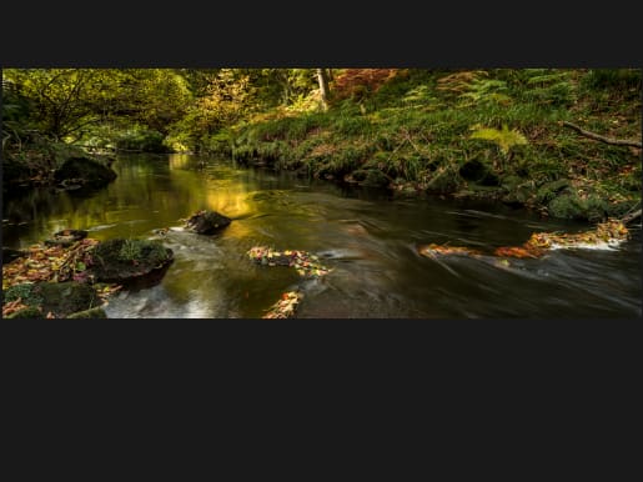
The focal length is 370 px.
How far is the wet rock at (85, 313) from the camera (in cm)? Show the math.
Endpoints: (66, 318), (104, 306)
Physical size ≈ 29.8 cm
Size in pixels = √((104 - 66)² + (318 - 306)²) = 40 px
Depth = focal length × physical size / size in pixels = 370 × 29.8 / 40 = 275.6 cm
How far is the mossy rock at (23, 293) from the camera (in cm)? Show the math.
Endpoints: (3, 294), (39, 293)
Physical size ≈ 28.4 cm
Size in pixels = √((39 - 3)² + (294 - 293)²) = 36 px
Depth = focal length × physical size / size in pixels = 370 × 28.4 / 36 = 291.9 cm
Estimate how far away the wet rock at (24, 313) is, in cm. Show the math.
Endpoints: (3, 315), (45, 314)
Physical size ≈ 30.5 cm
Size in pixels = √((45 - 3)² + (315 - 314)²) = 42 px
Depth = focal length × physical size / size in pixels = 370 × 30.5 / 42 = 268.7 cm
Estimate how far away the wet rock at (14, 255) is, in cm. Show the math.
Endpoints: (1, 253), (24, 253)
Physical size ≈ 23.1 cm
Size in pixels = 24 - 1 = 23 px
Depth = focal length × physical size / size in pixels = 370 × 23.1 / 23 = 371.6 cm
